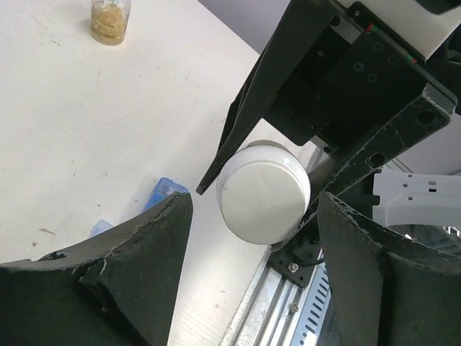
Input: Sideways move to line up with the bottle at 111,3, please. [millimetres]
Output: Left 195 mm.
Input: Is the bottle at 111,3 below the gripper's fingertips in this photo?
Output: No.
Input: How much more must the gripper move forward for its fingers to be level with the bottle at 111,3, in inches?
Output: 13.5 in.
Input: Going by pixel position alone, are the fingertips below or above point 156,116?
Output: Below.
